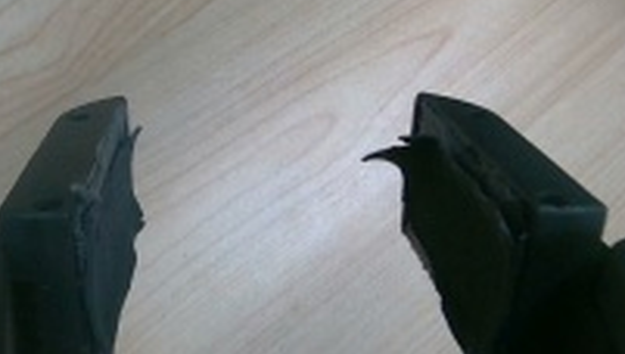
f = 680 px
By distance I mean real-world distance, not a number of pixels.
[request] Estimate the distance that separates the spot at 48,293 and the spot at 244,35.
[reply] Between the spot at 48,293 and the spot at 244,35, the distance is 12.9 centimetres.
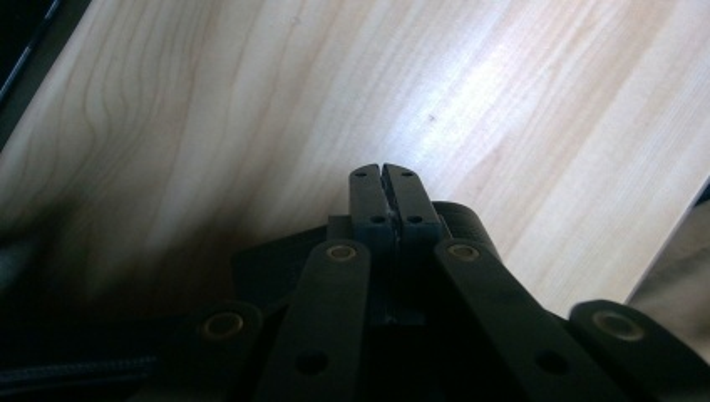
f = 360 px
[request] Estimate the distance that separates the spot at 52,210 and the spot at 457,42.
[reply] Between the spot at 52,210 and the spot at 457,42, the distance is 19.2 centimetres.
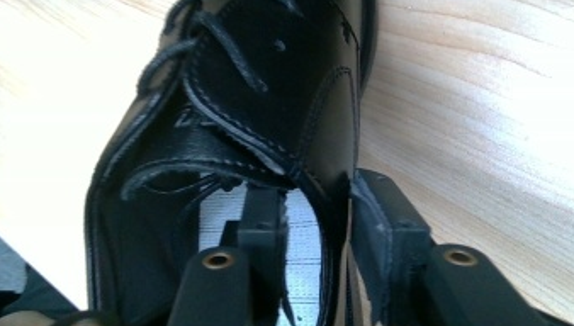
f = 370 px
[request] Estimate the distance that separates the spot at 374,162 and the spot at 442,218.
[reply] Between the spot at 374,162 and the spot at 442,218, the distance is 4.0 centimetres.
